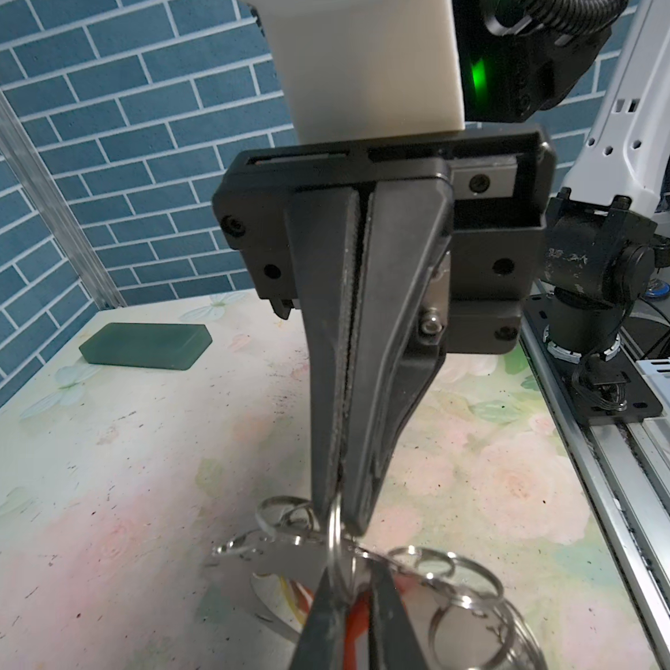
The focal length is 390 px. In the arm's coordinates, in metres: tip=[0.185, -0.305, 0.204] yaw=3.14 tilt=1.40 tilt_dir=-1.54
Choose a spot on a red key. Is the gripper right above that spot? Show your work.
Red key: pixel (356, 621)
Spot straight below the gripper: (349, 582)
Offset right in the image ~ 0.002 m
Offset up in the image ~ -0.011 m
Image right, in the arm's axes = (cos(yaw), sin(yaw)) = (cos(3.14), sin(3.14)) = (-1.000, 0.002)
Image up, in the arm's axes = (-sin(yaw), cos(yaw)) = (-0.002, -1.000)
Move = offset right * image right + offset up * image up = 0.002 * (-1.000, 0.002) + (-0.011) * (-0.002, -1.000) = (-0.002, 0.011) m
Target = tip + move = (0.185, -0.305) + (-0.002, 0.011) = (0.183, -0.294) m
Length of the move = sqrt((-0.002)**2 + 0.011**2) = 0.011 m
Lined up (within 0.02 m)? 0.011 < 0.02, so yes
